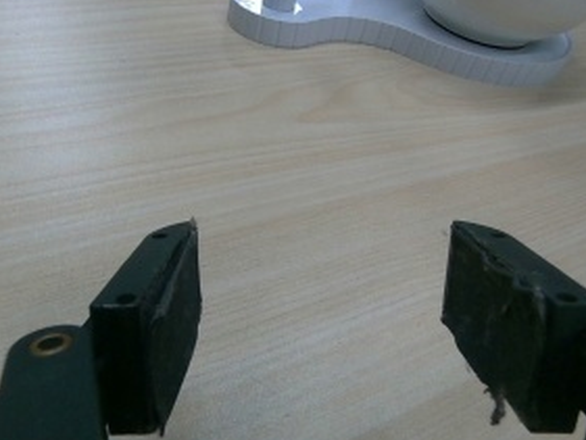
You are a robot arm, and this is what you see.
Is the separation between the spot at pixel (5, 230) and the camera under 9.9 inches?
Yes

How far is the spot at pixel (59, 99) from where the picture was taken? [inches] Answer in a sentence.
The depth of the spot at pixel (59, 99) is 7.5 inches.

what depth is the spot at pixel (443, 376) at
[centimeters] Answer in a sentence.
The spot at pixel (443, 376) is at a depth of 13.7 centimeters.

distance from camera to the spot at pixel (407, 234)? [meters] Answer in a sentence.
The distance from the camera to the spot at pixel (407, 234) is 0.176 meters.

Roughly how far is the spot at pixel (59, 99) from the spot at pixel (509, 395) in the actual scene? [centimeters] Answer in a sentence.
The straight-line distance between the spot at pixel (59, 99) and the spot at pixel (509, 395) is 19.6 centimeters.

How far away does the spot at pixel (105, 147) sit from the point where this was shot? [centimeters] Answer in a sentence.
In this image, the depth of the spot at pixel (105, 147) is roughly 17.6 centimeters.

